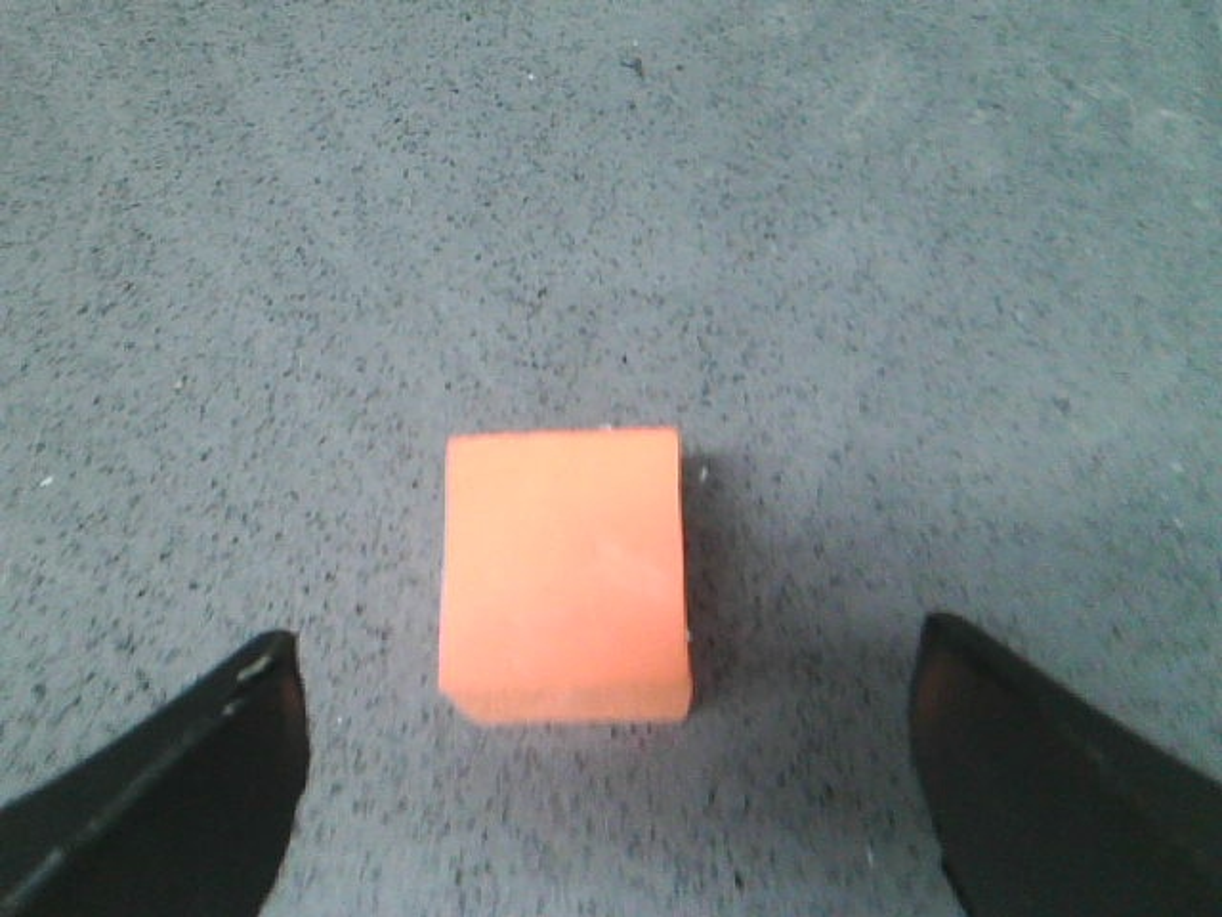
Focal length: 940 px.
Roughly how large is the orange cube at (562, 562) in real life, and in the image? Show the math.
True size ≈ 7.8 cm
Edges: (559, 432), (567, 721)
Size in the image = √((567 − 559)² + (721 − 432)²) = 289 px
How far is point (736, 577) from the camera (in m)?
0.285
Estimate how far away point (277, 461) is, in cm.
30.5
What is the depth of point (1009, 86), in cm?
36.5
